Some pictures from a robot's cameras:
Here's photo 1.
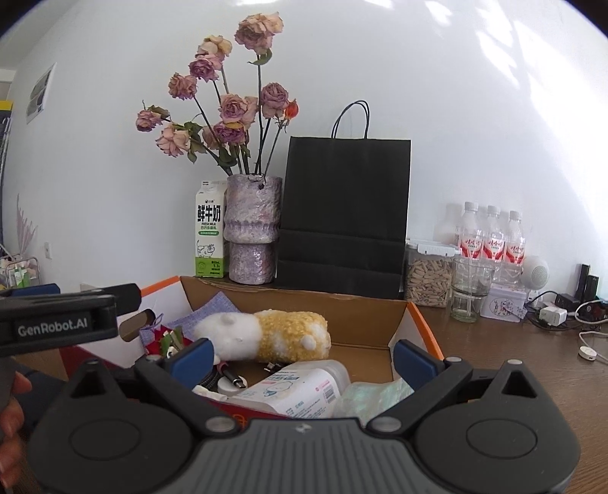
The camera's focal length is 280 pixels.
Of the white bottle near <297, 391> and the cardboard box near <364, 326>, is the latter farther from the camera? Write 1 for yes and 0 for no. 1
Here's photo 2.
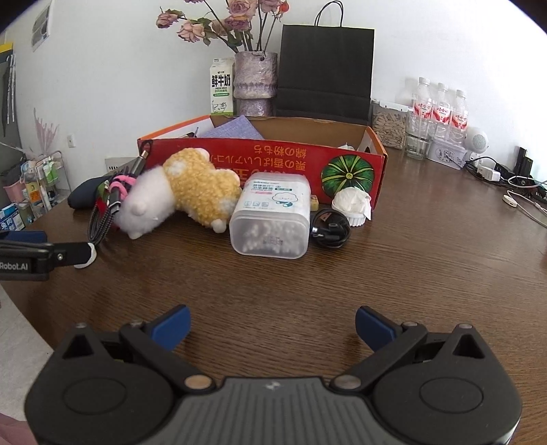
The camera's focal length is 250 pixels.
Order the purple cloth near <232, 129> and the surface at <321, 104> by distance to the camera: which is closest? The purple cloth near <232, 129>.
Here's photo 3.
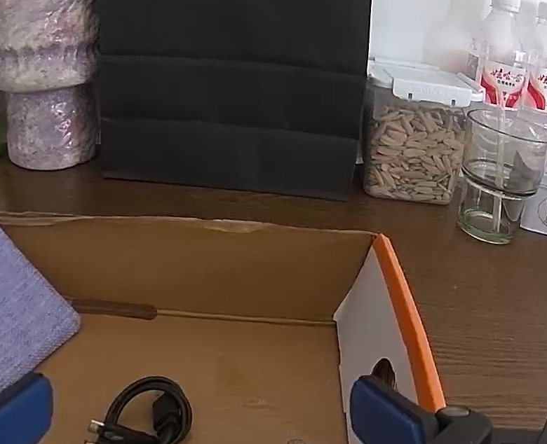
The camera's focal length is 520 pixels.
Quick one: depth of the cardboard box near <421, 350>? 22 centimetres.
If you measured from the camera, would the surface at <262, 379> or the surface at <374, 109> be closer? The surface at <262, 379>.
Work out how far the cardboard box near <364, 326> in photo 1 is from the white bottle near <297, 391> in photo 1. 20 centimetres.
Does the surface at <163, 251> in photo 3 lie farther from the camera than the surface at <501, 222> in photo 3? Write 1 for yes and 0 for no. 0
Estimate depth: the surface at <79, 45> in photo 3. 48 centimetres.
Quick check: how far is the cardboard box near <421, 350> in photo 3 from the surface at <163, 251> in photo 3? 17 centimetres.
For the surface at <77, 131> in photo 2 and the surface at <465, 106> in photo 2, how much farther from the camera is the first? 57 centimetres.
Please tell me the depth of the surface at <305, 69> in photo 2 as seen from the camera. 56 centimetres.
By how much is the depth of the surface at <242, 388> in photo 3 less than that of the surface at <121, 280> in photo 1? 61 centimetres.
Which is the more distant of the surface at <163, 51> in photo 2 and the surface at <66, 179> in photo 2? The surface at <66, 179> in photo 2.
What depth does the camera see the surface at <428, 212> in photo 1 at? 60 centimetres.
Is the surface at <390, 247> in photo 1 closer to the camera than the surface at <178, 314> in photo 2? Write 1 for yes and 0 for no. 0
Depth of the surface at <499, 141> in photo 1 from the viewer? 51 centimetres.
